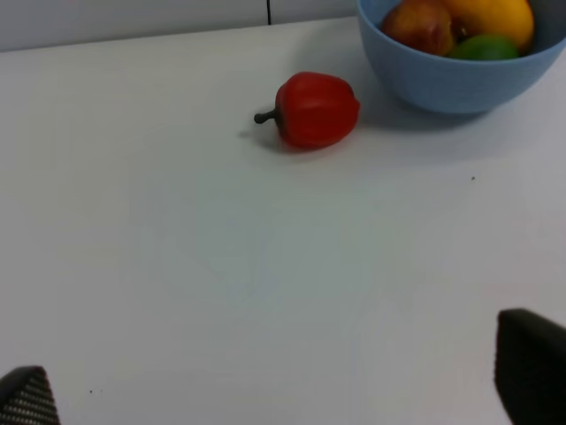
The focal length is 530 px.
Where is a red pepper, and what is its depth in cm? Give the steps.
Position in the image: (316, 108)
Edge pixels: (285, 143), (342, 80)
Apparent size = √((342 - 285)² + (143 - 80)²) = 85 px
Actual size ≈ 7.8 cm
Depth = focal length · actual size / apparent size = 530 · 7.8 / 85 = 48.6 cm
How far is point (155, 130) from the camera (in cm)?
52.8
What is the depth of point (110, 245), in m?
0.438
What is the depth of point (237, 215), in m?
0.459
